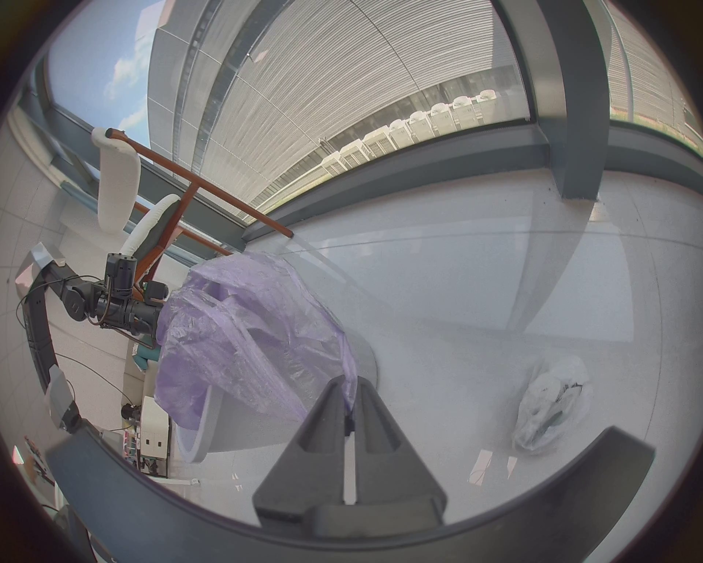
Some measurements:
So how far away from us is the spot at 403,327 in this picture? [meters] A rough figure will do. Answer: approximately 0.29 m
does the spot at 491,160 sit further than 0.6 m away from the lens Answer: no
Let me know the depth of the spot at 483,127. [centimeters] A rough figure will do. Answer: approximately 25 cm
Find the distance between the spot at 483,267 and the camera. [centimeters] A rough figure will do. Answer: approximately 24 cm
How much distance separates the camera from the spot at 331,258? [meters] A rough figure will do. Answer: approximately 0.48 m
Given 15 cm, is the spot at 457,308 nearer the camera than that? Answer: no
